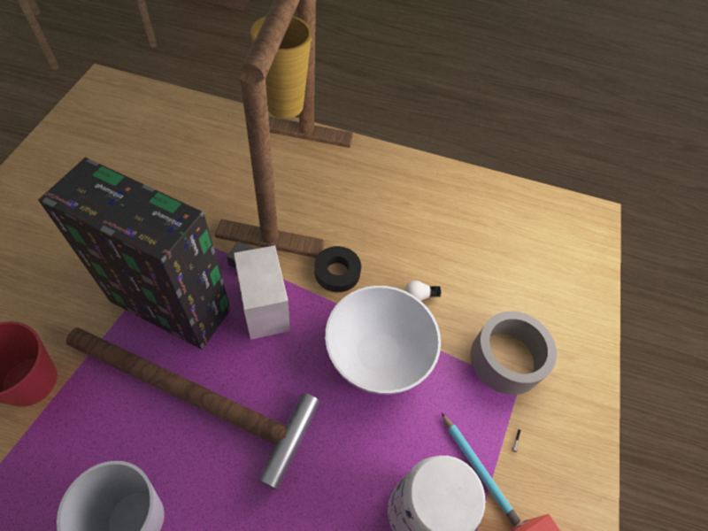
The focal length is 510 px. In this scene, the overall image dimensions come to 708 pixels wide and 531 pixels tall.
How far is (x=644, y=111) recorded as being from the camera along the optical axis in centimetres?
210.7

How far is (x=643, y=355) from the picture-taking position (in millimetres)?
1514

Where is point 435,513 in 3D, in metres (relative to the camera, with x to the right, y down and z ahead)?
(0.074, 0.226, 0.462)

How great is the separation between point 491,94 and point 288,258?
164.6 centimetres

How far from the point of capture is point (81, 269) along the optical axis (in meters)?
0.717

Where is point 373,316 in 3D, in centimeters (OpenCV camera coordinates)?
(2.6, 7.0, 69.9)

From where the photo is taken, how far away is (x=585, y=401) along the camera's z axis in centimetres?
67.2

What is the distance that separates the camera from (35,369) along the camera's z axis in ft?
1.850

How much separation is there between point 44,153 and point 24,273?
0.746 feet

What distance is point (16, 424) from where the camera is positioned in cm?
60.2

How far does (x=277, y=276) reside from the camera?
63.3cm

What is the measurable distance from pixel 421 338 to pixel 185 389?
305 mm

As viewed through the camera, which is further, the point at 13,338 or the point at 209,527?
the point at 13,338

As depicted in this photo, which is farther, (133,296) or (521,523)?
(133,296)

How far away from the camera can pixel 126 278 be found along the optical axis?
0.576 meters

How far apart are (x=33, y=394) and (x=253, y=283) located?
0.282 metres
